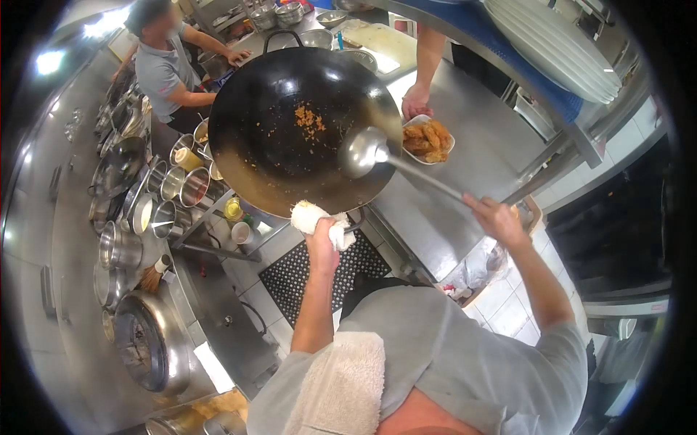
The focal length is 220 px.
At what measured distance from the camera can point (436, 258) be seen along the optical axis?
0.53 metres

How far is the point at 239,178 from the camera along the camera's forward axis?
1.378 ft

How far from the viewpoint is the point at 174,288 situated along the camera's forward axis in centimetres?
65.8

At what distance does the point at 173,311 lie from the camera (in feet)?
2.35

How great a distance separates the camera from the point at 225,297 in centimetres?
92.3

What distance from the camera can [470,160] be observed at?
572mm

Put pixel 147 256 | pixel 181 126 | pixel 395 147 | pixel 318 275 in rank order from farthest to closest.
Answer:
pixel 181 126, pixel 147 256, pixel 395 147, pixel 318 275

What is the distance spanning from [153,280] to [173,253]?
19.6cm

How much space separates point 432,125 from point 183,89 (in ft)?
3.54

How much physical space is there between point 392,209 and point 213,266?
92.7cm

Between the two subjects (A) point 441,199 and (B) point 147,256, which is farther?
(B) point 147,256

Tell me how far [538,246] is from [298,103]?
5.803 ft

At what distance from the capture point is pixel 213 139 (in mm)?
402

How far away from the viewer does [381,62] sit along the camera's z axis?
0.67 metres

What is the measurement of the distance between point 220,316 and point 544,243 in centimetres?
207.7

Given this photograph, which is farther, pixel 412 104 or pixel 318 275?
pixel 412 104

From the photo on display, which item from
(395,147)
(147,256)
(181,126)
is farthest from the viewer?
(181,126)

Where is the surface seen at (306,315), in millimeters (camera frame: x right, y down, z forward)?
(-62, 187, 402)

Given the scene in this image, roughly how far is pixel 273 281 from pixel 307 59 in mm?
1281

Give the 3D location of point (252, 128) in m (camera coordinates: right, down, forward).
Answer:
(-0.209, -0.223, 0.485)

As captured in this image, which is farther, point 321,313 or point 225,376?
point 225,376

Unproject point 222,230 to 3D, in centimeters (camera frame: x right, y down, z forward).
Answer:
(-90.2, 8.7, 157.4)

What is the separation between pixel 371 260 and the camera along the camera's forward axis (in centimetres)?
132.5
